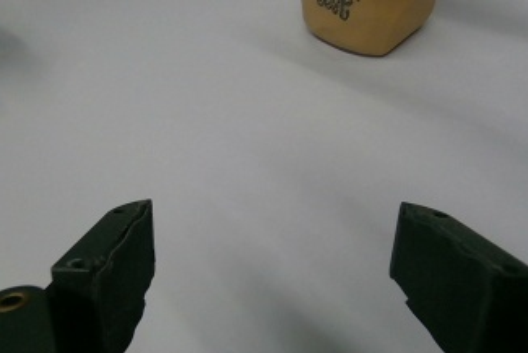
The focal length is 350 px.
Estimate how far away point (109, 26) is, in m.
0.33
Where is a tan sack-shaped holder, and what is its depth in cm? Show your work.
Location: (364, 26)
Edge pixels: (307, 27), (419, 27)
Size in the image = 419 − 307 = 112 px
Physical size ≈ 7.0 cm
Distance = focal length × physical size ÷ size in the image = 350 × 7.0 ÷ 112 = 21.9 cm
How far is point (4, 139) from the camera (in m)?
0.26
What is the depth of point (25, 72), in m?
0.31
